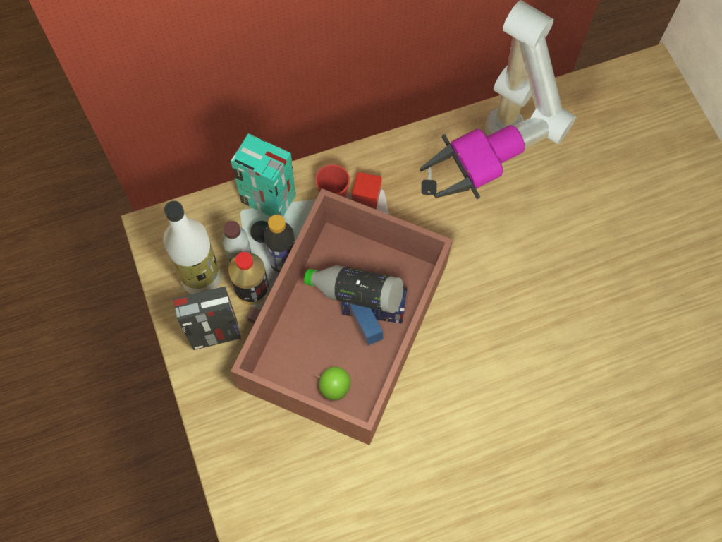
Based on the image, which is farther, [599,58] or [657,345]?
[599,58]

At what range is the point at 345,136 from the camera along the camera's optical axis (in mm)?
2406

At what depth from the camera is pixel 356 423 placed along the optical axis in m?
1.561

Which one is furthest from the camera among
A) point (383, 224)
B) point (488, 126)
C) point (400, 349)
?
point (488, 126)

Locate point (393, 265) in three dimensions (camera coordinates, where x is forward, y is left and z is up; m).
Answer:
(1.795, -0.062, 0.010)

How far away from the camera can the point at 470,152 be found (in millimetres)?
1600

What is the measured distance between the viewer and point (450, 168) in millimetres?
1879

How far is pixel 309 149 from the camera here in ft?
7.881

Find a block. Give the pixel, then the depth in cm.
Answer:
(366, 323), 164.4 cm

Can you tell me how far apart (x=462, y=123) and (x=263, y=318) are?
61.4 cm

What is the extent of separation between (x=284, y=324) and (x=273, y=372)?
0.305ft

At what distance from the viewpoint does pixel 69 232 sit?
8.520ft

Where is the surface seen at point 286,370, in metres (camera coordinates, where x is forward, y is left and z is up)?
(1.715, 0.137, -0.183)

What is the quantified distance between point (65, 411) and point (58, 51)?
104.1 centimetres

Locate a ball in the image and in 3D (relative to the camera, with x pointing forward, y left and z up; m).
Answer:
[259, 231], at (1.778, 0.194, 0.076)

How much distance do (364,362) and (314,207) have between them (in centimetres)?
29.9

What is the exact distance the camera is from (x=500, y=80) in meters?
1.742

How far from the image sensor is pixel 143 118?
6.630ft
